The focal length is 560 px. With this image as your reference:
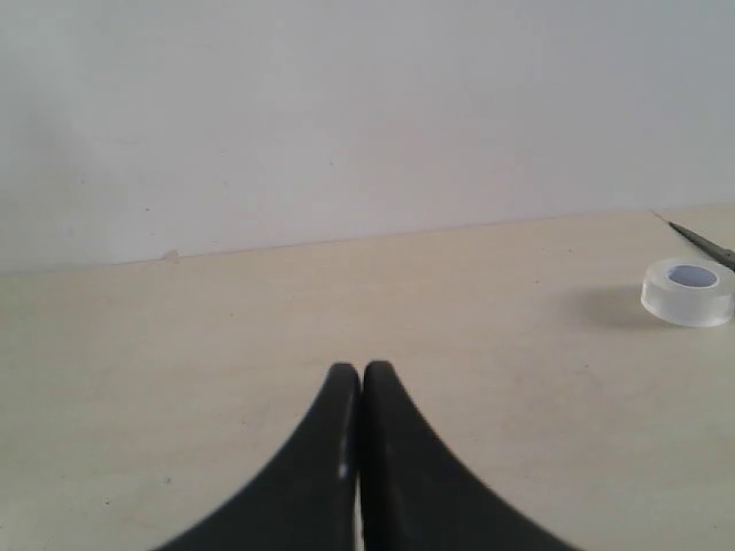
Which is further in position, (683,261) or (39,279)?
(39,279)

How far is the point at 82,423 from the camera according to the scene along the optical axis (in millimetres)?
428

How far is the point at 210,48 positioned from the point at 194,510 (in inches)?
17.11

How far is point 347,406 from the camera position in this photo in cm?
9.5

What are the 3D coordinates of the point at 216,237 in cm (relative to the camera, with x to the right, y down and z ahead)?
(-17.8, -1.7, 67.7)

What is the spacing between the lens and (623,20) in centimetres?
57.9

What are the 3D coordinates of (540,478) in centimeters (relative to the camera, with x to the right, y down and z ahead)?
(10.4, 13.5, 33.9)

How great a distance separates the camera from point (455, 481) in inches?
2.94

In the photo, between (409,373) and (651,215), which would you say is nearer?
(409,373)

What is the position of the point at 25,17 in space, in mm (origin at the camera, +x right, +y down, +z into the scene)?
(-332, -229, 558)

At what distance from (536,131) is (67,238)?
1.819 ft

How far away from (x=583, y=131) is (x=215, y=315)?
443 millimetres

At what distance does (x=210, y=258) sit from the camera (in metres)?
0.676

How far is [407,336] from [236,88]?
31.9 cm

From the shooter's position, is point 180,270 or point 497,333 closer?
point 497,333

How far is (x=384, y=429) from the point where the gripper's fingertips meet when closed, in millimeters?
32

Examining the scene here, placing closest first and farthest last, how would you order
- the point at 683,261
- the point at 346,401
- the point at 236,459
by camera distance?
the point at 346,401 → the point at 236,459 → the point at 683,261

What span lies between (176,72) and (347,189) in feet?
0.715

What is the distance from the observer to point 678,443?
0.352 metres

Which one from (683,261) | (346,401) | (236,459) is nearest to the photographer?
(346,401)

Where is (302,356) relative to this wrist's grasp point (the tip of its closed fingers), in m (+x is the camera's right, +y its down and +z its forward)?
(-0.052, 0.056, 0.355)

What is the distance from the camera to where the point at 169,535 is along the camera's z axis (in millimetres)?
329

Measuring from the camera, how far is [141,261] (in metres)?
0.688

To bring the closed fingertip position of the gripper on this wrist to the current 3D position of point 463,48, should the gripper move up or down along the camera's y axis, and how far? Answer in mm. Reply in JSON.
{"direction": "up", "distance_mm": 241}

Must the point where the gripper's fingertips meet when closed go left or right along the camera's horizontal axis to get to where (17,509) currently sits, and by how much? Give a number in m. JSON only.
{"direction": "left", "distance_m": 0.218}

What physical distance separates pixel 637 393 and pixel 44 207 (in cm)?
62.9

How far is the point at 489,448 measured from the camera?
14.29 inches
